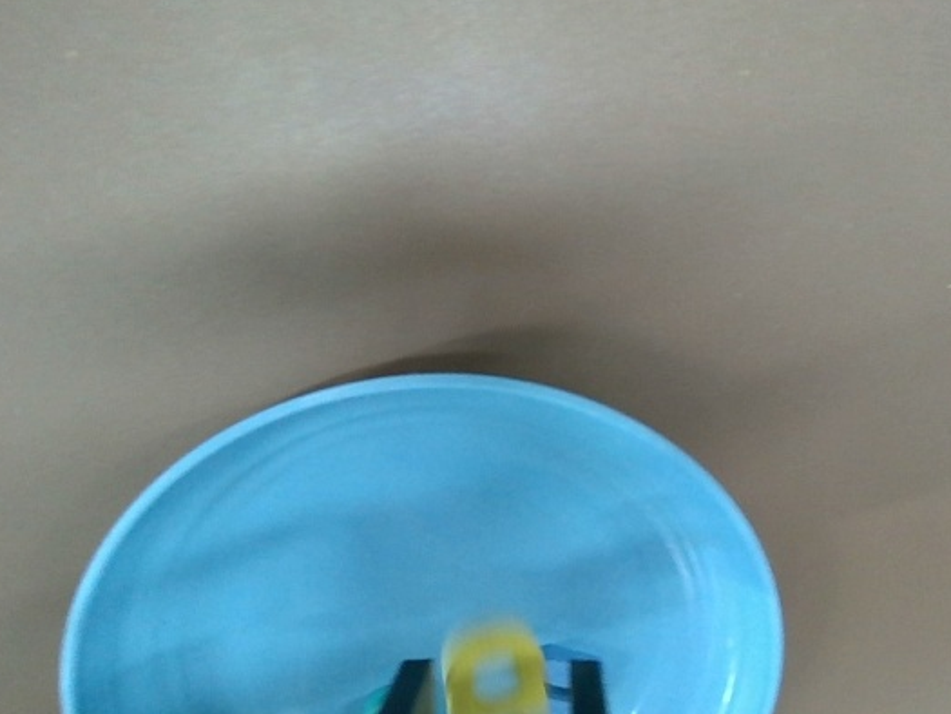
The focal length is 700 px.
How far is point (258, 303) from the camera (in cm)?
17.6
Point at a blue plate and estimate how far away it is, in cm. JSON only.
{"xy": [370, 517], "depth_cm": 19.5}
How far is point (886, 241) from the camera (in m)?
0.195
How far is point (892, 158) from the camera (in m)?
0.187
